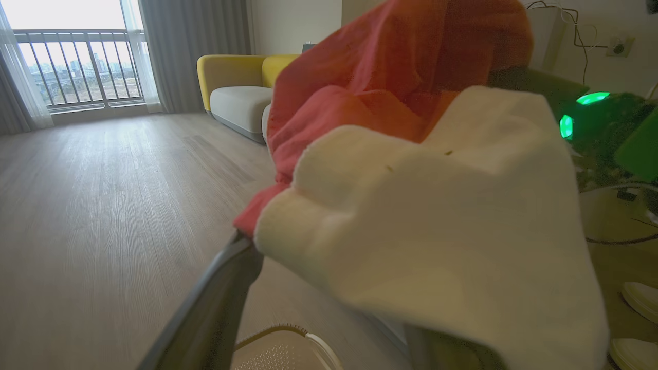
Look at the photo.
point [177, 226] distance from viewpoint	1.0 metres
point [138, 317]-point [46, 79] closer to camera	Point [138, 317]
point [197, 250] camera depth	0.9 metres
distance from camera to point [97, 68]	2.6 metres
point [110, 167] distance from viewpoint	1.5 metres
measured depth of point [138, 118]	2.7 metres
3D distance between point [177, 226] and point [138, 317]	0.4 metres
point [110, 167] → point [97, 68] length	1.9 metres
